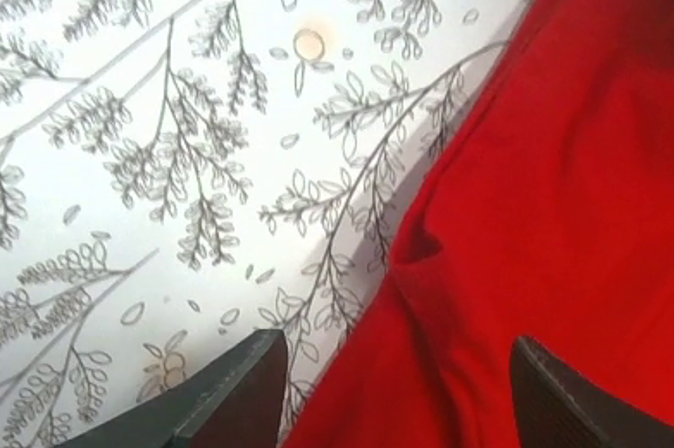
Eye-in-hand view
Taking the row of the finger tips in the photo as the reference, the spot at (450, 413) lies below it.
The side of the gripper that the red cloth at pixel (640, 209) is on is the right.
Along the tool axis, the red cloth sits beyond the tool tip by 83 millimeters.
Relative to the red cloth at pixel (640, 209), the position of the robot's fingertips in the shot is lower.
